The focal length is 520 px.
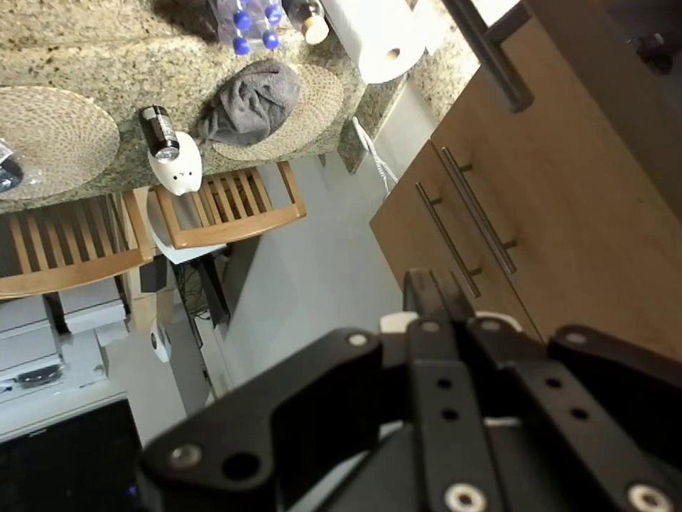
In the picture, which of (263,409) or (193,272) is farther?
(193,272)

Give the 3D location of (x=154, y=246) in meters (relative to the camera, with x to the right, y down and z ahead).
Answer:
(-0.860, -0.044, 2.403)

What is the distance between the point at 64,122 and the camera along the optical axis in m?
1.097

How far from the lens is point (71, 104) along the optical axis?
106.3 cm

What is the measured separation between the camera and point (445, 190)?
31.34 inches

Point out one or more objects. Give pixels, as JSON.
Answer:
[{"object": "steeply foreshortened brown band", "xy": [649, 121]}]

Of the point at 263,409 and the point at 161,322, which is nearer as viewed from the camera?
the point at 263,409

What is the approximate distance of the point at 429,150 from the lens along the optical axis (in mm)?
808

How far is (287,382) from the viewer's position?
4.14 inches

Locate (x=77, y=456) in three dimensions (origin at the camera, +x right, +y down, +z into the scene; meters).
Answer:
(-1.987, 1.518, 3.932)

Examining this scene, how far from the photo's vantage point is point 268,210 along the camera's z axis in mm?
1799

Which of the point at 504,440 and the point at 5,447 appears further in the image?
the point at 5,447

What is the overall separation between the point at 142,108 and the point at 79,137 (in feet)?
0.500

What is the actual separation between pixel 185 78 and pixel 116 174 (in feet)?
1.191

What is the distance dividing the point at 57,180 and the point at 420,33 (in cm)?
90.3

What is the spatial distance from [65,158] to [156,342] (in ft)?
9.081

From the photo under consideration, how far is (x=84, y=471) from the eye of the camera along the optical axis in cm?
389.2

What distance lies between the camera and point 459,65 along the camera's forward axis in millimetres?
1109
